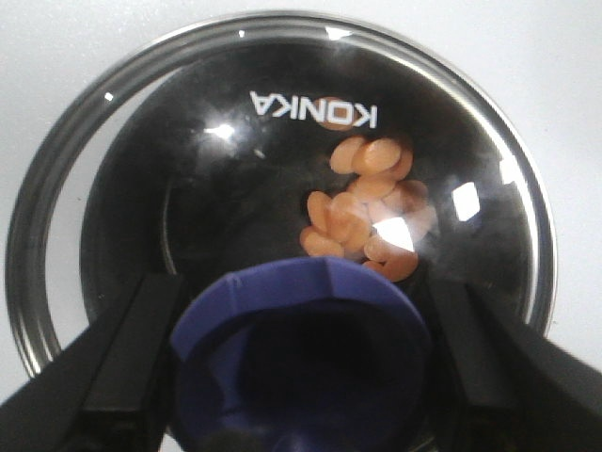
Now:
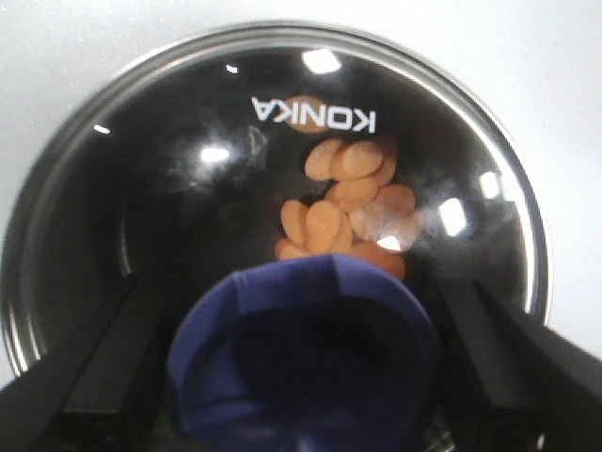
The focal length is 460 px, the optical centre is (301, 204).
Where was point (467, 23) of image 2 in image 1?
[469, 41]
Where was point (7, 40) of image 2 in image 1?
[60, 46]
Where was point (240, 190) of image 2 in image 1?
[263, 184]
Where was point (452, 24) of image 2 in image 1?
[456, 41]
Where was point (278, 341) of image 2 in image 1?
moved
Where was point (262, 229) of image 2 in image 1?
[282, 220]
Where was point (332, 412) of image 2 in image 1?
moved
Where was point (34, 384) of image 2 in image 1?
on the gripper
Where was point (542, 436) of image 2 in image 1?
on the gripper
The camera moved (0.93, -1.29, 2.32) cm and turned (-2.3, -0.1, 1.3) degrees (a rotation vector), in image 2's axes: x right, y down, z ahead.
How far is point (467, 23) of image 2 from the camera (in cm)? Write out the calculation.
Match in image 1: (469, 41)
Lens distortion: small
Without the rotation = (469, 41) rotated by (2.3, 0.1, -1.3) degrees = (468, 16)
Shift in y = 16 - 23 = -7 px, too small to triangulate
Estimated depth ≈ 22.4 cm
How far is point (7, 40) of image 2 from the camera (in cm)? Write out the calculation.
Match in image 1: (60, 46)
Lens distortion: small
Without the rotation = (60, 46) rotated by (2.3, 0.1, -1.3) degrees = (54, 31)
Shift in x = 54 - 7 = 47 px
Pixels from centre = 54 - 301 = -247 px
Depth = (focal length * move right - pixels from centre * move ahead) / shift = (460 * 0.93 - (-247) * 2.32) / 47 = (427.8 - (-573.04)) / 47 = 1000.84 / 47 = 21.3 cm
